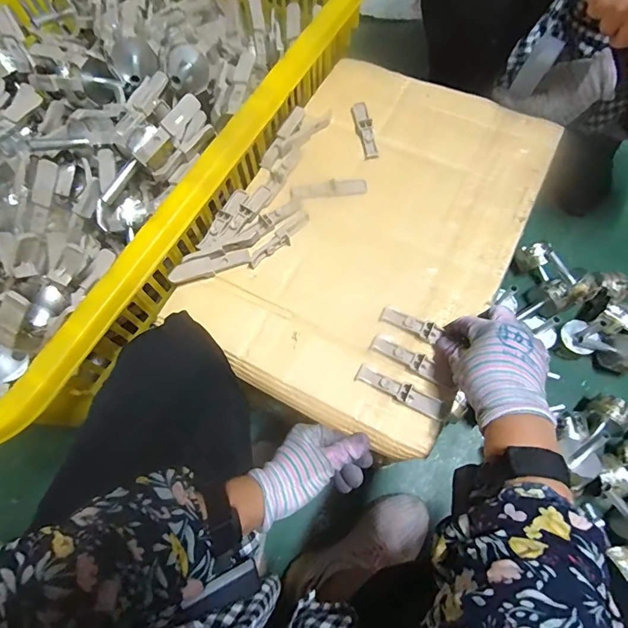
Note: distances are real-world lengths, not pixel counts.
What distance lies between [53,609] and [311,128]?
0.567 meters

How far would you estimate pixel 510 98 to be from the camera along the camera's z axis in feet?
1.874

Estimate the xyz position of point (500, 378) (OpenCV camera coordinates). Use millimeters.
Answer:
(159, 56, 342)

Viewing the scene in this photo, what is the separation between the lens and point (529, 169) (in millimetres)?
528

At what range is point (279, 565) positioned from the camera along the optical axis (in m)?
0.634

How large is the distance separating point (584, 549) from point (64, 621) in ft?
1.119

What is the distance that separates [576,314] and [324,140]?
0.555 m

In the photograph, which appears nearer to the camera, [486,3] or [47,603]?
[47,603]

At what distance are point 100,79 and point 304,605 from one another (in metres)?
0.734

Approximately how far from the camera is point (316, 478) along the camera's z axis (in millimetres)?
384

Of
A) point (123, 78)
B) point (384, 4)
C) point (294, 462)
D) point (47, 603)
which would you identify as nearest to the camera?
point (47, 603)

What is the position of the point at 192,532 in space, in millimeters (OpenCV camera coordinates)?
(-98, 176, 323)

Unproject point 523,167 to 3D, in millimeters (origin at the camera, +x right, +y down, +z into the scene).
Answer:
(278, -194, 531)

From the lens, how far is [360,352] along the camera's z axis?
449 mm

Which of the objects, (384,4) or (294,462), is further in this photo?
(384,4)

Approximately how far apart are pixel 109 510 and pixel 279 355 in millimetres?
212

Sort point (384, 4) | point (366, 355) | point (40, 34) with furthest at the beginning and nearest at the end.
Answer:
point (384, 4)
point (40, 34)
point (366, 355)

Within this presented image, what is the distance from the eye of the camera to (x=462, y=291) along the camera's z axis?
47.2cm

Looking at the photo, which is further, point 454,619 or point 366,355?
point 366,355

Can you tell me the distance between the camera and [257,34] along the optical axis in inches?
25.39

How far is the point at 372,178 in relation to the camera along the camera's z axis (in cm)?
53.7

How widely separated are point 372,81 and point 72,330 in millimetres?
537

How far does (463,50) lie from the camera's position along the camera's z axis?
0.667 meters
